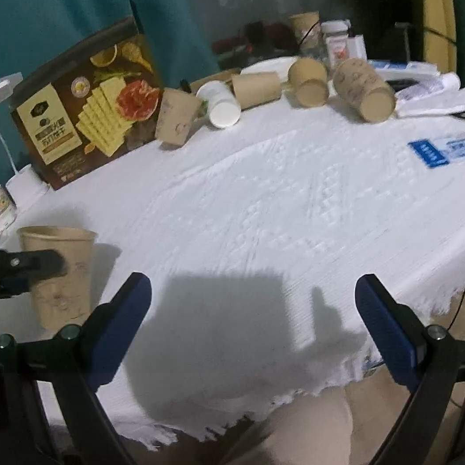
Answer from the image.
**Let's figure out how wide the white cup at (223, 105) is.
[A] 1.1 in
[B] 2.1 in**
B

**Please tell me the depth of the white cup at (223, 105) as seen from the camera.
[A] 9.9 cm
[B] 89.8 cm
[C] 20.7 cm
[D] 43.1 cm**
D

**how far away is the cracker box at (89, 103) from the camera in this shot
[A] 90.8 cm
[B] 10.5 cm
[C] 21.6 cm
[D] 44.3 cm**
D

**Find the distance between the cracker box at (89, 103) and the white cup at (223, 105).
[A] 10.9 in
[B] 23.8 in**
A

